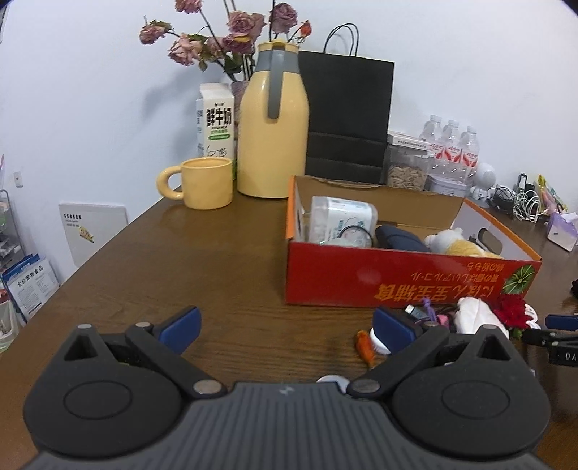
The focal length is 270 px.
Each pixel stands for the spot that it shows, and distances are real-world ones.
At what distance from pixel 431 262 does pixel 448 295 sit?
59 millimetres

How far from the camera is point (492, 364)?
0.181 ft

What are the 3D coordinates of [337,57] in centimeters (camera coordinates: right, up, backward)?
(11.6, 42.2, -50.8)

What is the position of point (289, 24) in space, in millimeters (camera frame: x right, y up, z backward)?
(4, 443, -419)

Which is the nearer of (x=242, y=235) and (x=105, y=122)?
(x=242, y=235)

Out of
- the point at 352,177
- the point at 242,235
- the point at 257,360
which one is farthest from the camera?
the point at 352,177

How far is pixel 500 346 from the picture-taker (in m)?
0.067

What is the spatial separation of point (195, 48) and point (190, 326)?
1.802ft

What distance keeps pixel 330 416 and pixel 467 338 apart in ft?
0.217

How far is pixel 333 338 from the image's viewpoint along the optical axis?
224 millimetres

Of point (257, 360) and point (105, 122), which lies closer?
point (257, 360)

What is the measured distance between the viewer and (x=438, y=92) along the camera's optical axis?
23.27 inches

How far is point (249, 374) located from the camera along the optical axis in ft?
0.611

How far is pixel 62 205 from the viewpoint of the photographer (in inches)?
33.76

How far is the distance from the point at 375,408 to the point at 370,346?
0.169 meters

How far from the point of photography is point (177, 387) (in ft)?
0.196

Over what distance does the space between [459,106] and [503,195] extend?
0.992 feet

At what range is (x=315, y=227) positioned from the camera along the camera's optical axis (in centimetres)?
33.4

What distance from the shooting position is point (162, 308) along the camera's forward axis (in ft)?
0.782

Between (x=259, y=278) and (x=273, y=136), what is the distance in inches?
11.22

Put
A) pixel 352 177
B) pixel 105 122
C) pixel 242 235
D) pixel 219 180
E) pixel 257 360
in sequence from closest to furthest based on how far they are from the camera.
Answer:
pixel 257 360 < pixel 242 235 < pixel 219 180 < pixel 352 177 < pixel 105 122

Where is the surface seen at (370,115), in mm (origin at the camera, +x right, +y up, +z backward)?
(190, 288, -553)

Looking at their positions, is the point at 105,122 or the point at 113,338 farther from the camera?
the point at 105,122
